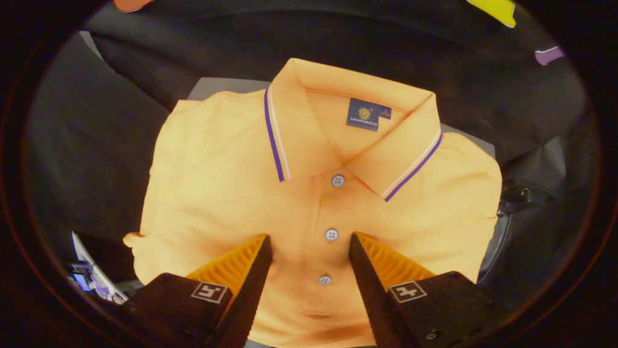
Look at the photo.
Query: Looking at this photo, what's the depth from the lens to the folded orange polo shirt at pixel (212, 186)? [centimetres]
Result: 13.4
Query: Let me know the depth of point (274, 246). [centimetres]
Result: 12.7
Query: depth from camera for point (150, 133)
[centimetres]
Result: 65.0
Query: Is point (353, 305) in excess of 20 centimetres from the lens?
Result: no
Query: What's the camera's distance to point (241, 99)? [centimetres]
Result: 14.9
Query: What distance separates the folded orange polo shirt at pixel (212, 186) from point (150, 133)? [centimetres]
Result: 87.1
